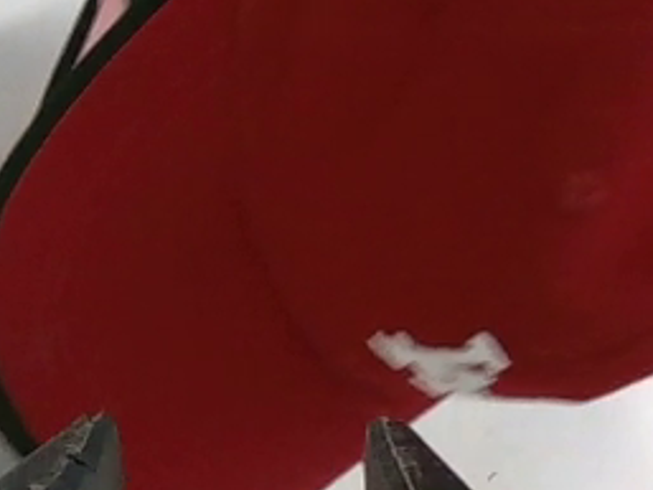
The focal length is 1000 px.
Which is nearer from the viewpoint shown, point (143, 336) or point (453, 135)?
point (453, 135)

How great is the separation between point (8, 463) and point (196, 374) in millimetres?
103

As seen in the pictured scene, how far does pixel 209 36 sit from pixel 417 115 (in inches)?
1.98

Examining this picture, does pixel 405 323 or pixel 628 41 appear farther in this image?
pixel 405 323

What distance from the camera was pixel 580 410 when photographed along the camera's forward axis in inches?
20.81

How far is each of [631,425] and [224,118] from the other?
1.314 feet

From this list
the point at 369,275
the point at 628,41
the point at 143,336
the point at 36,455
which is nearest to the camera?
the point at 36,455

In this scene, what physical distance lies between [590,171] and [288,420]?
0.113 metres

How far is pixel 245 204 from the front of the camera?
0.759ft

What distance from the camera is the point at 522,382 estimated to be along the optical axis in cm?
22.7

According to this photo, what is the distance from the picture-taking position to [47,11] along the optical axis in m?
0.401

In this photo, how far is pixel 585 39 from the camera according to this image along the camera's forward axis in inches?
7.24

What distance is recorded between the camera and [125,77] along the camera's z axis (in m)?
0.224

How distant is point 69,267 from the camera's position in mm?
242

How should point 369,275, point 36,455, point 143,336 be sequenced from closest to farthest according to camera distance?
1. point 36,455
2. point 369,275
3. point 143,336

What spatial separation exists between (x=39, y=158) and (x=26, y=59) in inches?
6.66

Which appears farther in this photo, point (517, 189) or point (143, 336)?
point (143, 336)

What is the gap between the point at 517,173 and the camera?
0.650 feet

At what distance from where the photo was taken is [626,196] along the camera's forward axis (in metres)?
0.194

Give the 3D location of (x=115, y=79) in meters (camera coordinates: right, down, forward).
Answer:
(-0.047, -0.037, 0.225)

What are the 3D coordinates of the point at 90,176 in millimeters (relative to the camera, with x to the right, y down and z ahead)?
(-55, -16, 233)

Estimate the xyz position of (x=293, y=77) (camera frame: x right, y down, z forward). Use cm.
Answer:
(-0.7, -3.5, 21.1)
